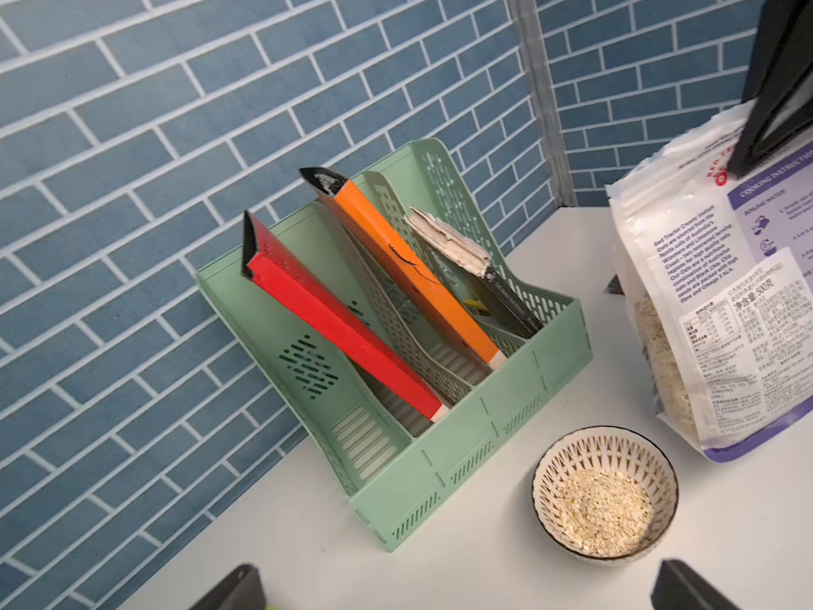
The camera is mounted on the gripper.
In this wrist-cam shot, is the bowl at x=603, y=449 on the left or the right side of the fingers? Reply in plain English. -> To grasp the bowl at x=603, y=449, the jaws have to slide right.
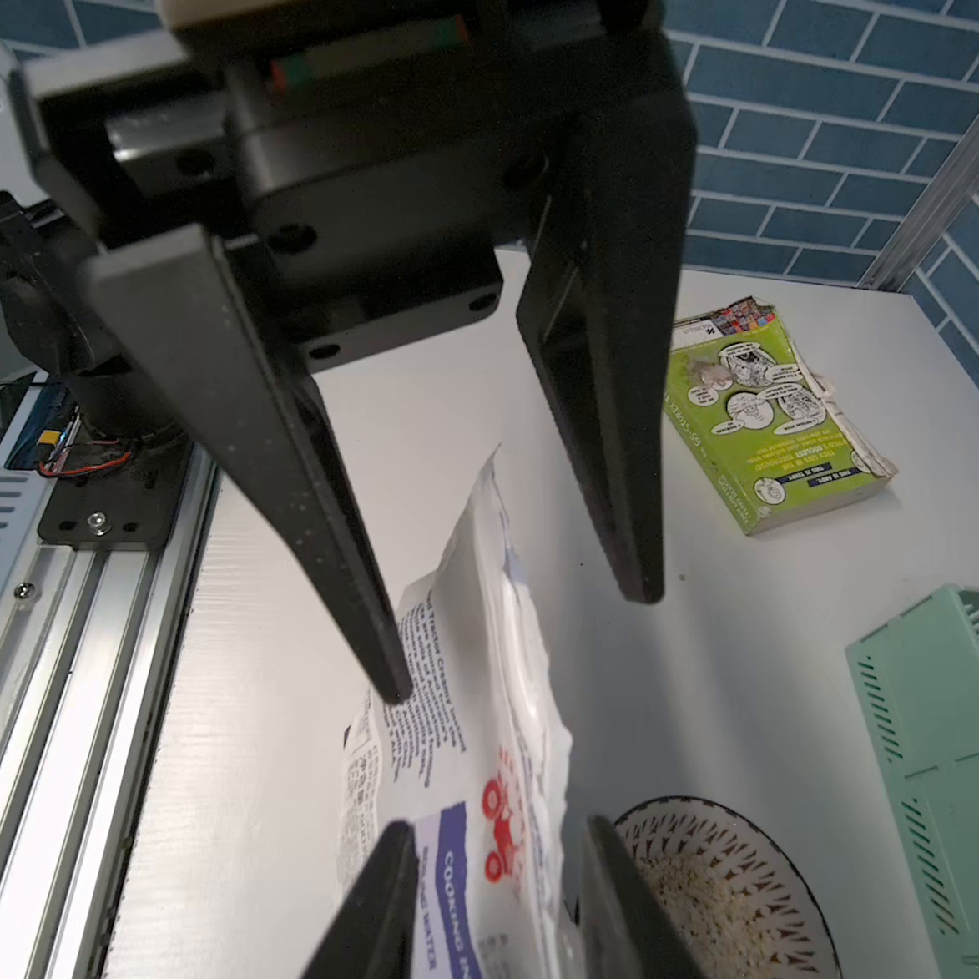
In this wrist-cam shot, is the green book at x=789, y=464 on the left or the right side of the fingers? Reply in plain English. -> To grasp the green book at x=789, y=464, the jaws have to slide right.
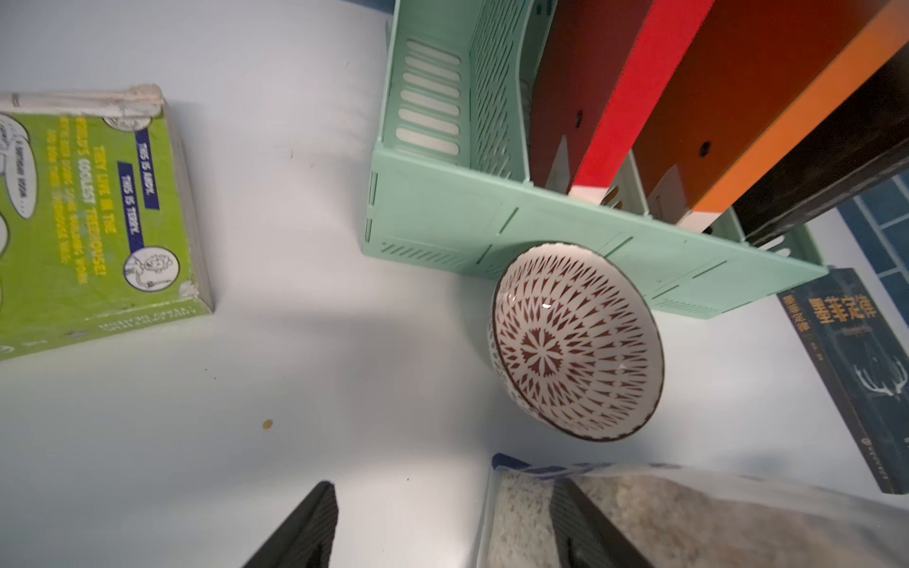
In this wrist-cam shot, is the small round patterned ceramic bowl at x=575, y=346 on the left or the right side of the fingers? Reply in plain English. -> To grasp the small round patterned ceramic bowl at x=575, y=346, the jaws have to slide right.
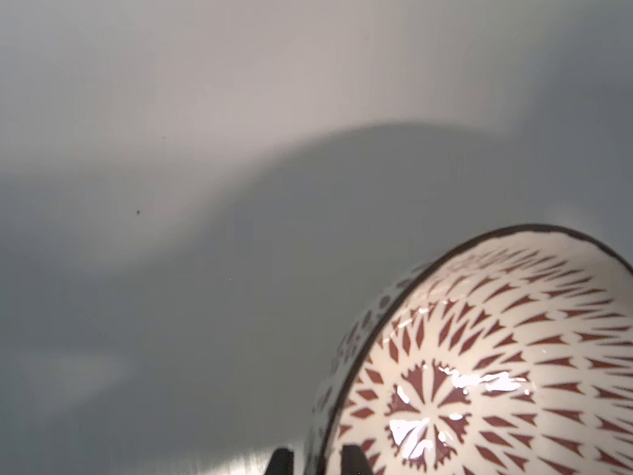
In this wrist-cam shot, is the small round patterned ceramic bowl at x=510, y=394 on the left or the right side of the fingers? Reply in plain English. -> To grasp the small round patterned ceramic bowl at x=510, y=394, the jaws have to slide right.
